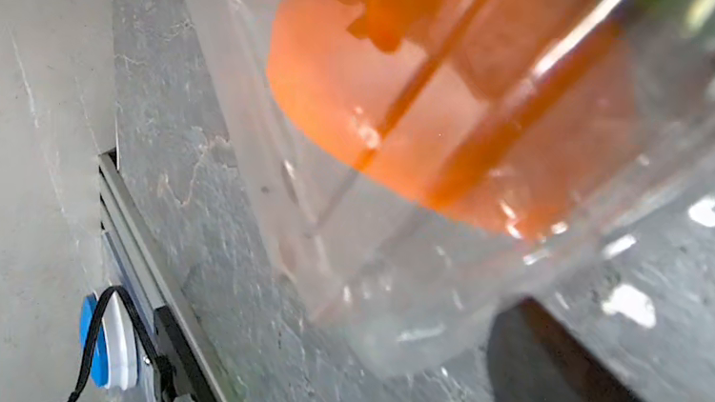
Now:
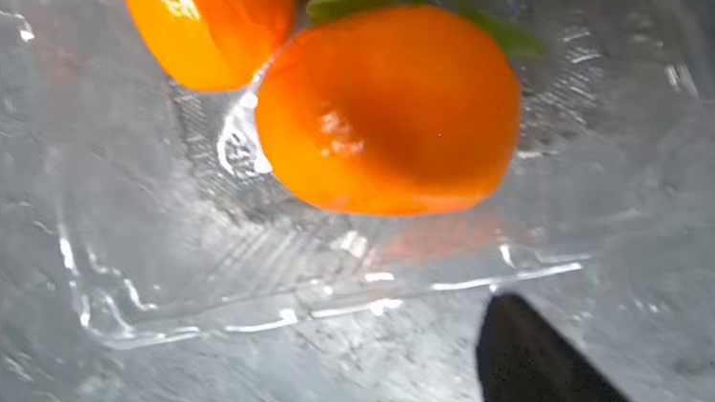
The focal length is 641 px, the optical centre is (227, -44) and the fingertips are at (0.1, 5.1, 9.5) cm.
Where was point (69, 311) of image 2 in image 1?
[380, 397]
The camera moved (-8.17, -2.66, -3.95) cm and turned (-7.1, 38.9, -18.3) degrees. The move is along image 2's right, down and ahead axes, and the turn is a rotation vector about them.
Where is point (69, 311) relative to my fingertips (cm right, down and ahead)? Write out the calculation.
Match in image 1: (380, 397)
Lens distortion: small
Corrected for the turn = (380, 397) rotated by (7.1, -38.9, 18.3) degrees = (-220, 296)
Parallax in x = -220 - 69 = -289 px
Pixels from centre = -220 - 227 = -447 px
Depth = (focal length * move right - pixels from centre * move ahead) / parallax = (641 * (-8.17) - (-447) * (-3.95)) / (-289) = (-5236.97 - 1765.65) / (-289) = -7002.62 / (-289) = 24.2 cm
Right of the camera: about -6.0 cm
Down from the camera: about 12.5 cm
Offset = (right, down, depth) - fingertips = (-6.0, 12.5, 24.2) - (0.1, 5.1, 9.5) = (-6.1, 7.4, 14.7) cm
Between the fingers? no
